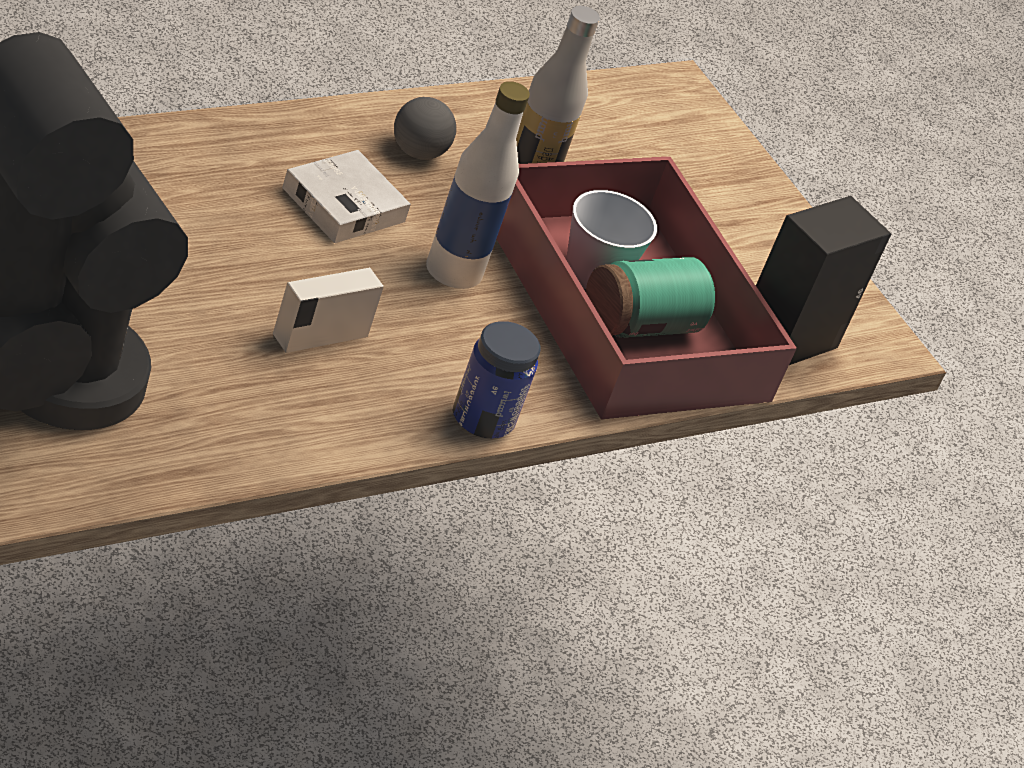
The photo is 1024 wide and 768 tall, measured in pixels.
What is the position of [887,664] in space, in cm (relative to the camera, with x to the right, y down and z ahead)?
(49.3, 36.8, 351.9)

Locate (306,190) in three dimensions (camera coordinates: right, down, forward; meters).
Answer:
(-0.209, -0.197, 2.730)

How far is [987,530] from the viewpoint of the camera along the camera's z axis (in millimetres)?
3773

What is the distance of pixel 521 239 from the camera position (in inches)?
108.16

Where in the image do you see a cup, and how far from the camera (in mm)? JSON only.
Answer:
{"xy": [607, 231], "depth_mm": 2800}

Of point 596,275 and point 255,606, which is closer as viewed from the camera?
point 596,275

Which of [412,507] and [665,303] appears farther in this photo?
[412,507]

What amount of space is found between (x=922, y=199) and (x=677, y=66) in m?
1.30

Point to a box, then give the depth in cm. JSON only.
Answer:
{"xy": [346, 196], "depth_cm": 273.8}

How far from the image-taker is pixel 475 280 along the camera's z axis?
2722mm

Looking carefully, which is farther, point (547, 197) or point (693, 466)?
point (693, 466)

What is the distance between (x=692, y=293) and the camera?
8.864ft

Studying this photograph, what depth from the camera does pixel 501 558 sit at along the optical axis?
11.380ft

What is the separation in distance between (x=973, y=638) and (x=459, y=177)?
128.8cm

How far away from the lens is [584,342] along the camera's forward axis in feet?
8.69

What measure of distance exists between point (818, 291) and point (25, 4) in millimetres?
1786

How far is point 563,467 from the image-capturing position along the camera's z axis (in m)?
3.63

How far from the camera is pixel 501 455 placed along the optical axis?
8.400 ft

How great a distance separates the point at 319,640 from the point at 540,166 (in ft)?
2.56
